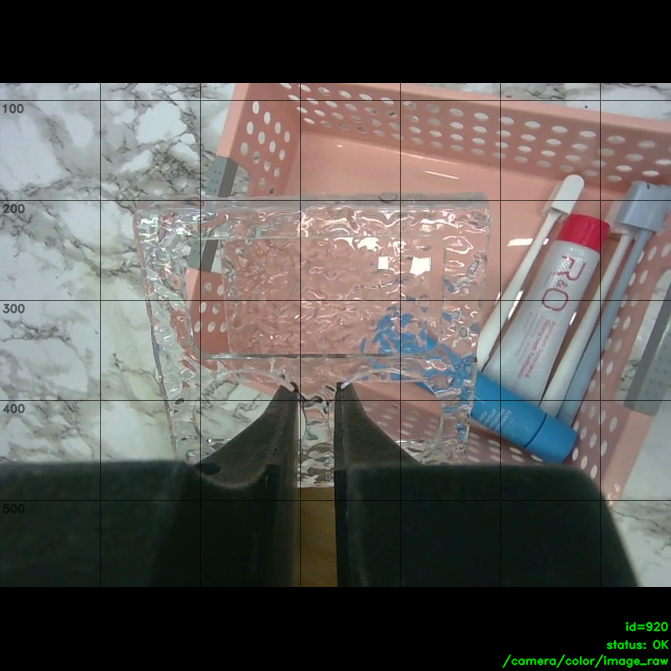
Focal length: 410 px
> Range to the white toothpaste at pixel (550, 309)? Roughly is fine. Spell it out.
two hundred seventy-two millimetres
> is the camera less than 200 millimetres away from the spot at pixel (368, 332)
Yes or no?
yes
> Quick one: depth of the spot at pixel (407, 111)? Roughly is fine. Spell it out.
two hundred sixty-five millimetres
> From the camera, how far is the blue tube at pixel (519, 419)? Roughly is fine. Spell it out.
two hundred sixty-eight millimetres
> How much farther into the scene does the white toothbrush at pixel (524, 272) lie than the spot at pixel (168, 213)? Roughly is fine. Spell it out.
one hundred seventy-seven millimetres
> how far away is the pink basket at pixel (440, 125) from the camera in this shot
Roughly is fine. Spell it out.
two hundred sixty-nine millimetres
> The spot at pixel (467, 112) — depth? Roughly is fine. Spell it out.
two hundred forty-four millimetres
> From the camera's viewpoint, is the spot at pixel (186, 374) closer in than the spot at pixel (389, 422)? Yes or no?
yes
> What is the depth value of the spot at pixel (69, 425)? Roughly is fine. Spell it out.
four hundred forty-one millimetres
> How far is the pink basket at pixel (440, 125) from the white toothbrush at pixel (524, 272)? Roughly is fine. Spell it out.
one hundred sixteen millimetres
